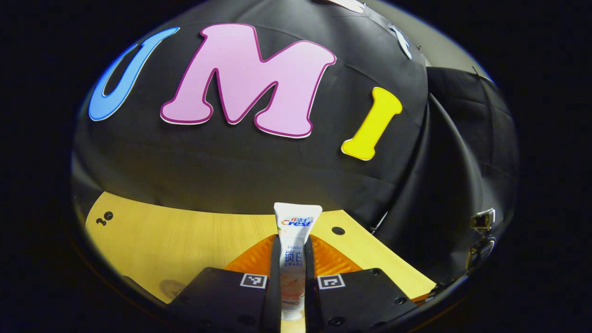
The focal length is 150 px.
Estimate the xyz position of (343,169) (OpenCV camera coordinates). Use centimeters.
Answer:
(16.8, 1.3, 51.4)

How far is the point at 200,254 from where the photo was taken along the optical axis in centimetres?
25.1

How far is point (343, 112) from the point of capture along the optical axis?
400 mm

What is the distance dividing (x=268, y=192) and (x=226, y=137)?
227mm

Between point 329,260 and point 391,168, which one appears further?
point 391,168

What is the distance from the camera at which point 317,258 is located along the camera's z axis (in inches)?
3.47

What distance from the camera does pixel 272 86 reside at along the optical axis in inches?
11.48

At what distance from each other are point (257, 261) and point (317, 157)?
392 mm

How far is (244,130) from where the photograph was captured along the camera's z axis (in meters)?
0.323

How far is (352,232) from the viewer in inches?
20.46

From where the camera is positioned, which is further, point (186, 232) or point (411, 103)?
point (411, 103)

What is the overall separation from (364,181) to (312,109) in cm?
41.1

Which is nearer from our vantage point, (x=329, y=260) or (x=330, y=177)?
(x=329, y=260)

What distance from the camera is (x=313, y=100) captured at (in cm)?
34.8

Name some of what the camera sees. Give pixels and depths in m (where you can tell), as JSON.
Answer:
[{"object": "yellow desktop", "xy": [173, 237]}, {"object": "white toothpaste tube", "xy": [294, 242], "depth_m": 0.119}]

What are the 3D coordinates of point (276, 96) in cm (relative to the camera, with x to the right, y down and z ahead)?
(-4.5, -18.3, 30.8)

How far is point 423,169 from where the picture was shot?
584 mm

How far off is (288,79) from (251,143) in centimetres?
19.7
